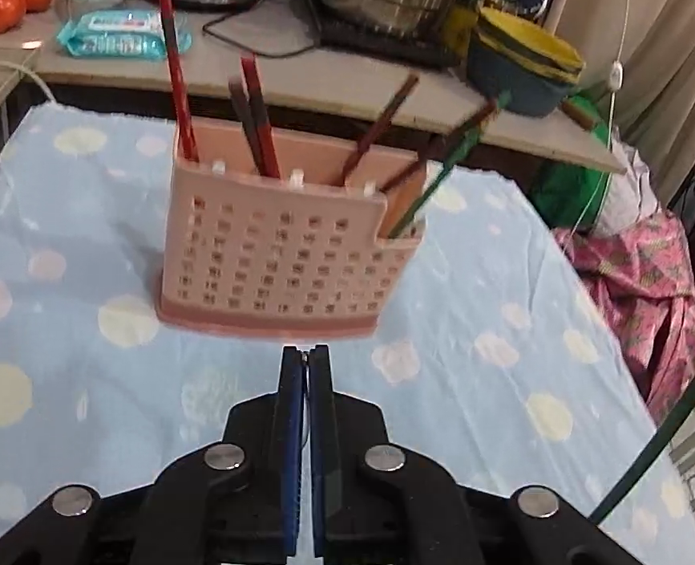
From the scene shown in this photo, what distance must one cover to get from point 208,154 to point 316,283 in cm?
12.3

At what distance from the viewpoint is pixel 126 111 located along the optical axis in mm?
620

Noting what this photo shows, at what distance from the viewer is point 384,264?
0.367m

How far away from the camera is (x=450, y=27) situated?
0.990 meters

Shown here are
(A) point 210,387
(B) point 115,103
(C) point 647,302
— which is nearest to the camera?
(A) point 210,387

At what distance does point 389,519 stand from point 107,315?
0.334 metres

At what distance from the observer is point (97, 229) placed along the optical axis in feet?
1.318

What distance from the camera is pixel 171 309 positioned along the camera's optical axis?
14.22 inches

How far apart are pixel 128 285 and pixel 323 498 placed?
346 mm

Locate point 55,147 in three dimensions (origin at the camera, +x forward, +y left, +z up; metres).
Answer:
(0.456, 0.318, 0.142)

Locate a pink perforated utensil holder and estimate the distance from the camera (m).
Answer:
(281, 257), 0.335 m

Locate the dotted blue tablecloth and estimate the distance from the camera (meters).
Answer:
(49,353), 0.309 meters

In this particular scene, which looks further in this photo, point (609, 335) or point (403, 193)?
point (609, 335)

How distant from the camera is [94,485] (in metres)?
0.265

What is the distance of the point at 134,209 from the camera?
1.421 feet

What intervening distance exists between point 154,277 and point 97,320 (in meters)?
0.066

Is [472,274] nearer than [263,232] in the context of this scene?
No

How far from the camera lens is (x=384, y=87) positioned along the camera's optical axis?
0.767 m

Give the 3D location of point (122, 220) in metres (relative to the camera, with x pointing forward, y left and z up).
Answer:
(0.419, 0.207, 0.055)
